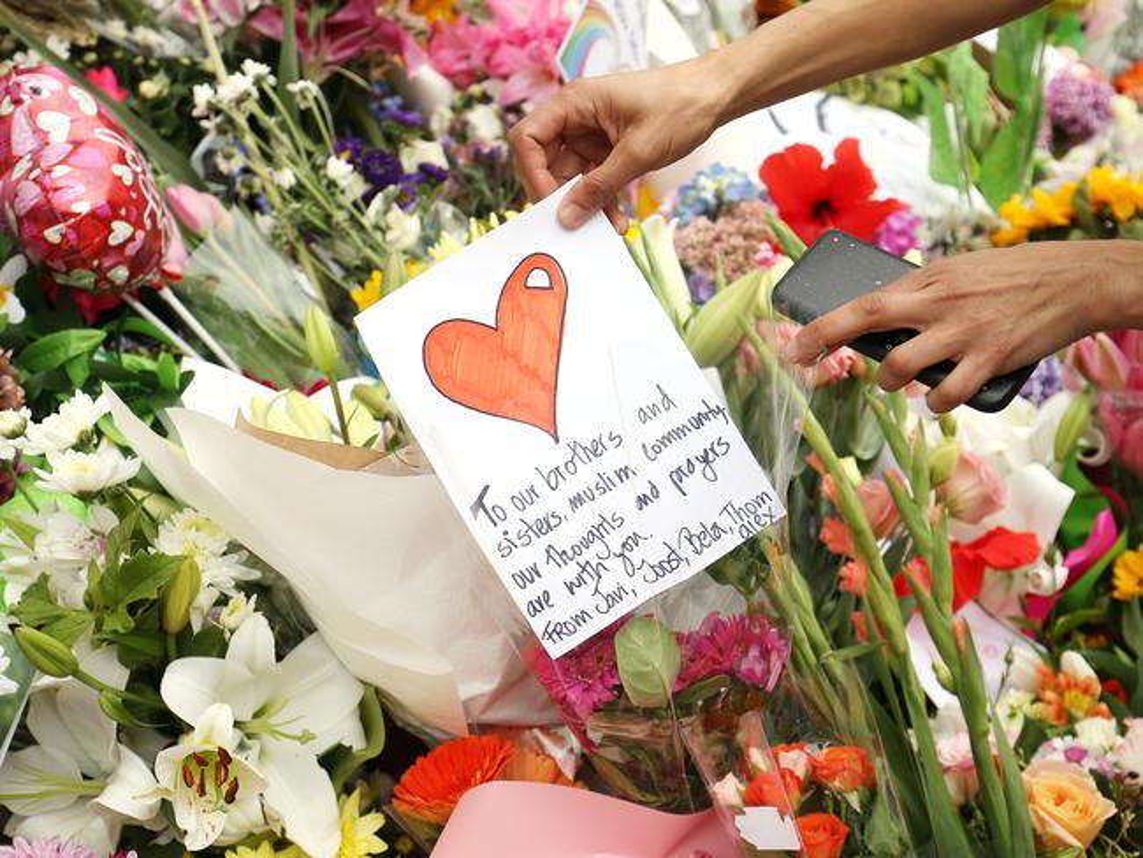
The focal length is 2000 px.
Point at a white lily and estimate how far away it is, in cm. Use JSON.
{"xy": [210, 781], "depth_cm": 112.3}
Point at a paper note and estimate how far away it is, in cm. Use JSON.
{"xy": [568, 422], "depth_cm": 111.9}
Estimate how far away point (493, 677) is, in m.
1.19
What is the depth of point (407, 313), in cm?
113.1
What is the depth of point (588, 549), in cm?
110.3
